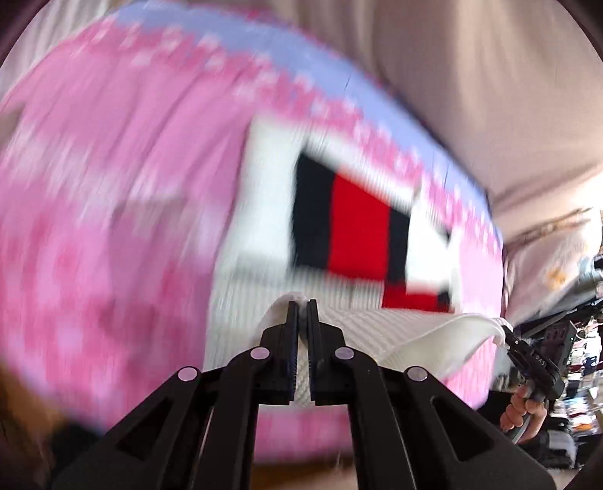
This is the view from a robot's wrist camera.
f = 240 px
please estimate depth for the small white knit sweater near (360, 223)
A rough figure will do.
12 in.
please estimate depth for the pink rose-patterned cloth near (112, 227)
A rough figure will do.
7 in.
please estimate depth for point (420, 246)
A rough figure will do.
15 in.
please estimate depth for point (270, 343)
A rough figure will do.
3 in.
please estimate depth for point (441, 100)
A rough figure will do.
17 in.
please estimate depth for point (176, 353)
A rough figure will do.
7 in.
